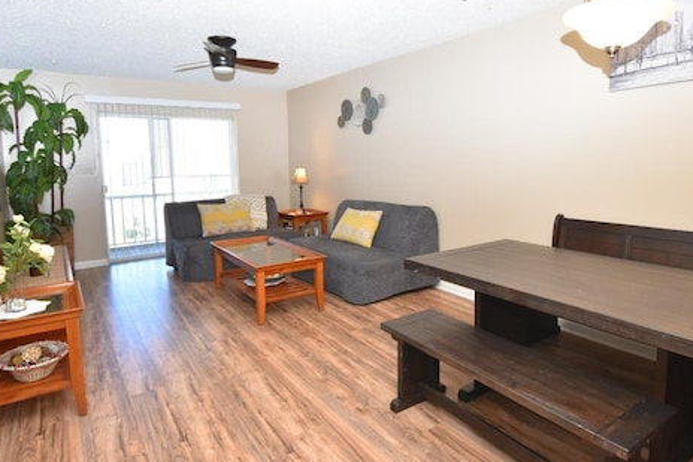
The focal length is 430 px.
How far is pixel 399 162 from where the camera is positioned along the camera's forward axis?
4.54 metres

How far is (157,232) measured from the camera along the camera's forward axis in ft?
20.3

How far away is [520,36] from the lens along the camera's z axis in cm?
329

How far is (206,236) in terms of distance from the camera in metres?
4.93

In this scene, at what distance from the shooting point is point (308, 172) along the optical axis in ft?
20.4

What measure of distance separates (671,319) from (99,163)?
19.0ft

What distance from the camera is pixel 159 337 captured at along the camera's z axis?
128 inches

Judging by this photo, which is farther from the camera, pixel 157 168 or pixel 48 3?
pixel 157 168

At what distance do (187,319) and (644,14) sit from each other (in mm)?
3520

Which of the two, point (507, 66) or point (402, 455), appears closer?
point (402, 455)

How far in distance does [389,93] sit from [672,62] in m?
2.56

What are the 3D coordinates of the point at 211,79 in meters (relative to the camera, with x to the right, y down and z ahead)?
(-1.80, -2.02, 5.52)

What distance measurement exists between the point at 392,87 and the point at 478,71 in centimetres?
111

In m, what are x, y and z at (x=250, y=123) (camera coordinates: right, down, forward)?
(-1.45, -1.62, 6.28)

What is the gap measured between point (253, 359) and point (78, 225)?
3.72 meters

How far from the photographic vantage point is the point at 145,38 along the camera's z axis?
11.5 feet

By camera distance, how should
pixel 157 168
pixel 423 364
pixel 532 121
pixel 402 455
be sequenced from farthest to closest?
pixel 157 168, pixel 532 121, pixel 423 364, pixel 402 455

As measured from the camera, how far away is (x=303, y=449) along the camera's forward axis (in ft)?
6.70

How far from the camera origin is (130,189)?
5774mm

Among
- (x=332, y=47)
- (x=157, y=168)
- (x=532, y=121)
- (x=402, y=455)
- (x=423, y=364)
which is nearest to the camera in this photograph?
(x=402, y=455)

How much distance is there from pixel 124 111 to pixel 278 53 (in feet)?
8.31

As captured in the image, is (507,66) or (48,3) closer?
(48,3)

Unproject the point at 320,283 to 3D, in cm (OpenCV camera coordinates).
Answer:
(-23, 44, 372)
